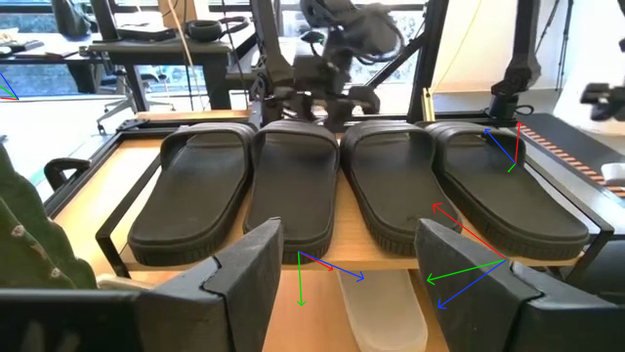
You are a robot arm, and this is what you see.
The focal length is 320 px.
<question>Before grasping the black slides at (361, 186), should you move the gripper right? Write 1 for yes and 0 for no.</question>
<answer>1</answer>
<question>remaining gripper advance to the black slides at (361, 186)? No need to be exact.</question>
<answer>192 millimetres</answer>
